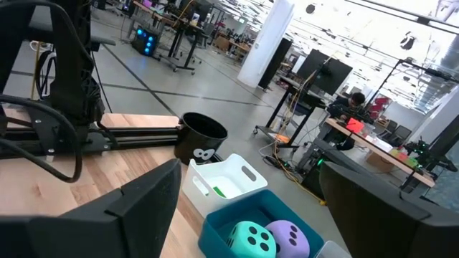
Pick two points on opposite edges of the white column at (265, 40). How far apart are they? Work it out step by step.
True size ≈ 51.0 cm
Opposite edges: (257, 36), (277, 46)
Size in pixels = √((277 - 257)² + (46 - 36)²) = 22 px
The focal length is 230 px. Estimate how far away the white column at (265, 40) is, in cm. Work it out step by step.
Distance = focal length · true size / size in pixels = 230 · 51.0 / 22 = 533.2 cm
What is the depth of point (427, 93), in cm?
451.8
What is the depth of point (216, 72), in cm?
634.4
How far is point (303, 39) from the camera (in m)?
5.674
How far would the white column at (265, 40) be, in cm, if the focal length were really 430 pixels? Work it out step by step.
Distance = focal length · true size / size in pixels = 430 · 51.0 / 22 = 996.8 cm
